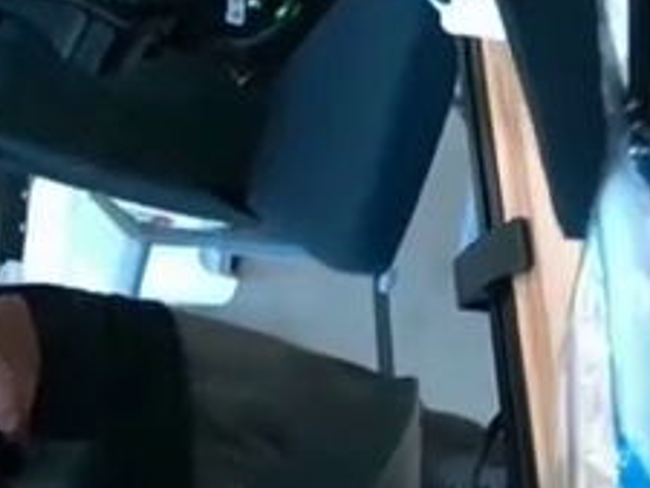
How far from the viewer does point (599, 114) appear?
112 mm

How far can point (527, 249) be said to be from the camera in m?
0.431

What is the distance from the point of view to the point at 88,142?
1444 mm

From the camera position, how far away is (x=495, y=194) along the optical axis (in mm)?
462

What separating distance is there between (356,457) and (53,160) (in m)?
1.416

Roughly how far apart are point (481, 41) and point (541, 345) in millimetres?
173

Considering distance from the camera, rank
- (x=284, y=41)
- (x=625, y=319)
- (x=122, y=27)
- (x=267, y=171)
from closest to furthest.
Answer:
(x=625, y=319) < (x=122, y=27) < (x=284, y=41) < (x=267, y=171)

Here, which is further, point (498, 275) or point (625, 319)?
point (498, 275)

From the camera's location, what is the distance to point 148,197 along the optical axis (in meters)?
1.497

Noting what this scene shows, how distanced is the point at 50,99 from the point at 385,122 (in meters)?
0.508

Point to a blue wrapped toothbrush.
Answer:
(634, 460)

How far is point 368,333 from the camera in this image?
7.565 feet

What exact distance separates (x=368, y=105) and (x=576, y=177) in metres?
1.155

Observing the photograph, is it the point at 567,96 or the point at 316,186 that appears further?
the point at 316,186

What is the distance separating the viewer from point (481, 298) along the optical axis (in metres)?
0.455

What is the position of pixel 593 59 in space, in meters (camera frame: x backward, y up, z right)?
(-0.108, 0.022, 0.032)

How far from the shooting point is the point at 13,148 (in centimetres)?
142.2

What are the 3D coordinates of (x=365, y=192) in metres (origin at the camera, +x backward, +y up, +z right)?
(-1.259, 0.069, 0.058)
